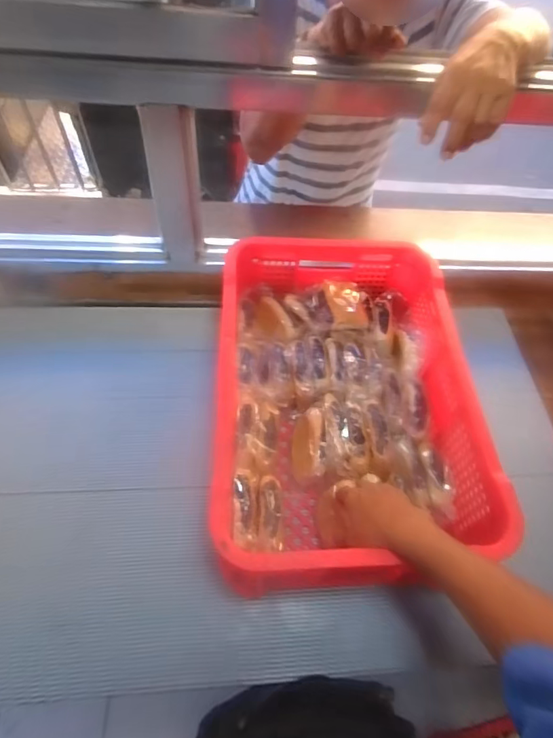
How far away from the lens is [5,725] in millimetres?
1186

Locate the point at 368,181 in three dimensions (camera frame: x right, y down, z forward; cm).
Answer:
(21.5, -44.0, 104.3)

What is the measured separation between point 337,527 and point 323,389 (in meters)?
0.216

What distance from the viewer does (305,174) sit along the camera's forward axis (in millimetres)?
996

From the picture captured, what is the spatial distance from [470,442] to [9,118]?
2228 millimetres

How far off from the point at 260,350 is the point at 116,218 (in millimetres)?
528

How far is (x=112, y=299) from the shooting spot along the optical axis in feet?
3.101

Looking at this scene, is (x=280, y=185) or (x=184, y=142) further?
(x=280, y=185)

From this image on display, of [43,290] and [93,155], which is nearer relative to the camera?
[43,290]

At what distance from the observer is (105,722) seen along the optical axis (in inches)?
48.14

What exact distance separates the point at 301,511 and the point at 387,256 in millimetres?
454

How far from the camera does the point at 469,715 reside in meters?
0.612

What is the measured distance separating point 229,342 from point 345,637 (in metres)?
0.424

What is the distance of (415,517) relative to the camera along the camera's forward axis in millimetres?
536

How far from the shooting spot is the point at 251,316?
0.860 meters

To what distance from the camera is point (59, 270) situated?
901mm

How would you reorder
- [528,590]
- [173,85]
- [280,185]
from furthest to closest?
[173,85]
[280,185]
[528,590]

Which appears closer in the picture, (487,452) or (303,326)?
(487,452)

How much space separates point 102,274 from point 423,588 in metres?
0.751

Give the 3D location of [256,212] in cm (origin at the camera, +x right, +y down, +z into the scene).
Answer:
(-4.4, -34.3, 98.9)

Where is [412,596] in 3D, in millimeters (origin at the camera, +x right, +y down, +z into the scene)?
(183, 300, 667)

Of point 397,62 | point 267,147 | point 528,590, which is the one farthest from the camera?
point 267,147

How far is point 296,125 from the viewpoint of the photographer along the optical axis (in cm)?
75.3
